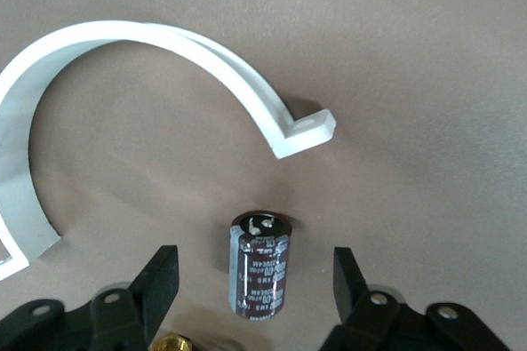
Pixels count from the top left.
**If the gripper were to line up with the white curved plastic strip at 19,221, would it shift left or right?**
Left.

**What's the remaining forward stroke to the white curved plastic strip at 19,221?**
1.9cm.

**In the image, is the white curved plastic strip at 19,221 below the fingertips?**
No.

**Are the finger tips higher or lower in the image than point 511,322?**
Higher.

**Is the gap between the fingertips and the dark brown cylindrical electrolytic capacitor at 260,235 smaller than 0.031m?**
Yes.

